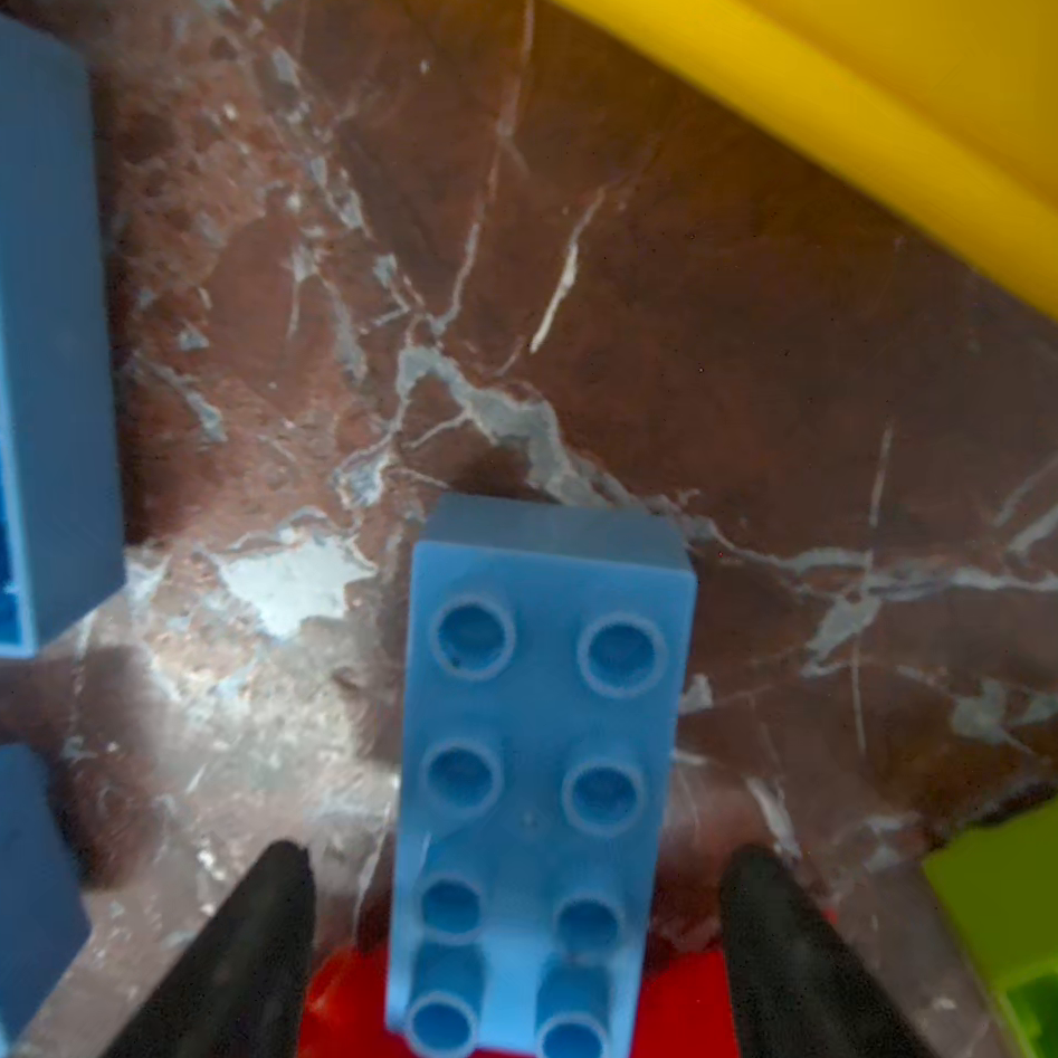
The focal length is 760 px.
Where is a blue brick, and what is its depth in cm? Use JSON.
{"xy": [550, 725], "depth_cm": 8.5}
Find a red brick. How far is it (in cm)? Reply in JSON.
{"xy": [345, 1038], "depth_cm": 10.5}
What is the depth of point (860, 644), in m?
0.10
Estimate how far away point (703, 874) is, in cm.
11.2
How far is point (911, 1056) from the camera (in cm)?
6.2
